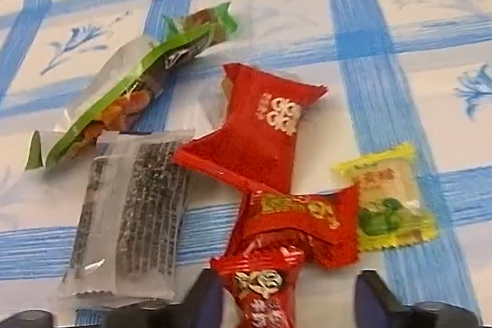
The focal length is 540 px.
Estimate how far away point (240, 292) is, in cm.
16.8
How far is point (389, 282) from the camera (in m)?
0.181
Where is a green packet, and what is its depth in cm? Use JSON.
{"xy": [137, 88], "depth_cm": 24.9}
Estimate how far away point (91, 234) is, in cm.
18.8
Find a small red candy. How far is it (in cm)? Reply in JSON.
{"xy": [263, 303], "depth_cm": 16.2}
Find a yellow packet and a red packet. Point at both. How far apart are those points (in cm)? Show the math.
Yellow packet: at (385, 195), depth ≈ 19.4 cm
Red packet: at (297, 225), depth ≈ 18.2 cm
Difference in the image plane ≈ 3.3 cm
Depth difference = 19.4 - 18.2 = 1.2 cm
Distance = sqrt(difference in the image plane^2 + depth difference^2) = sqrt(3.3^2 + 1.2^2) = 3.5 cm
